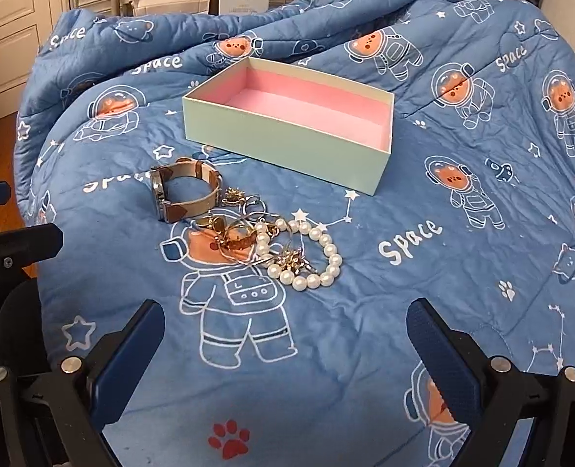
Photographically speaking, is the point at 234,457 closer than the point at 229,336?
Yes

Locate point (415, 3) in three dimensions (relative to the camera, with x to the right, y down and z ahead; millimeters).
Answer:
(224, -391, 370)

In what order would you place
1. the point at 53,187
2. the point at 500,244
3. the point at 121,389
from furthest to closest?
the point at 500,244, the point at 53,187, the point at 121,389

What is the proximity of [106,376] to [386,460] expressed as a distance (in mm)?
153

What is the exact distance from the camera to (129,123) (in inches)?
11.25

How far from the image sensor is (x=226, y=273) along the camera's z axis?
0.197 m

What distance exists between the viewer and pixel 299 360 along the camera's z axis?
0.541 feet

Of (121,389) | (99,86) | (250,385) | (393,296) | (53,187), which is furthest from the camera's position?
(99,86)

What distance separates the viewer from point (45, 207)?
0.218 metres

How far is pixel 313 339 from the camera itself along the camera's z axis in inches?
6.90

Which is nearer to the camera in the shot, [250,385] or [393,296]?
[250,385]

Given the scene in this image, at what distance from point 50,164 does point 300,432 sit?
36.7 centimetres

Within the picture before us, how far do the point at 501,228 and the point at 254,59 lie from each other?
0.363 m

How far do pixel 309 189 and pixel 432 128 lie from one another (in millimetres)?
246

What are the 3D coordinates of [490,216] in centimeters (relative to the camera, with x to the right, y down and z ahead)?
(21.9, -1.5, 27.1)

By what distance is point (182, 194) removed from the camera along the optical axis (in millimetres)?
240

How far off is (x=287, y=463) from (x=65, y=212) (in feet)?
0.795

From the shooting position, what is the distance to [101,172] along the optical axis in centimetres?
23.9

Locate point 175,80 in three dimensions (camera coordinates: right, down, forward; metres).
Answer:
(-0.153, -0.207, 0.351)

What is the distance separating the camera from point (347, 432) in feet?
0.458

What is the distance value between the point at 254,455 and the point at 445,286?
7.12 inches

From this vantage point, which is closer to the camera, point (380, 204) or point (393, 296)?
point (393, 296)

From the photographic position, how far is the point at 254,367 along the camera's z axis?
6.20 inches
